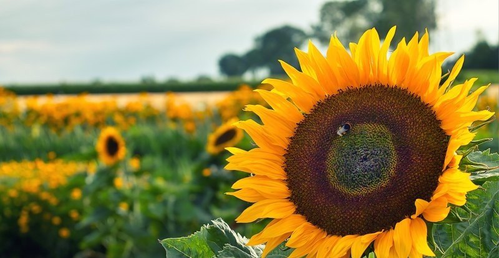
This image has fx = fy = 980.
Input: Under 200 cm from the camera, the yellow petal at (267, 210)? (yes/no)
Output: yes
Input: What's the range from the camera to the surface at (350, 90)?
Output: ~99.1 cm
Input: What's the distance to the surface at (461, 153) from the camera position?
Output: ~89.2 cm
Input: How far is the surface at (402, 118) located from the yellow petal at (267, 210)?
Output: ~16.0 cm
